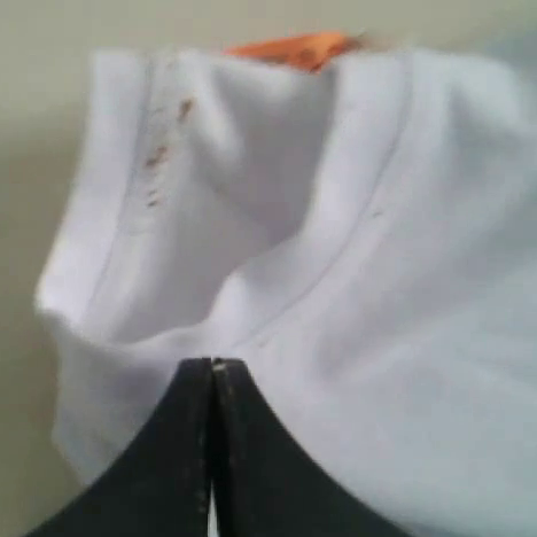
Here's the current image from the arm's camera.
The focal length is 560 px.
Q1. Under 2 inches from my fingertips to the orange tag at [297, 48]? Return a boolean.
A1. False

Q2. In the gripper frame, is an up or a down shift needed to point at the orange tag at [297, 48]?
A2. Up

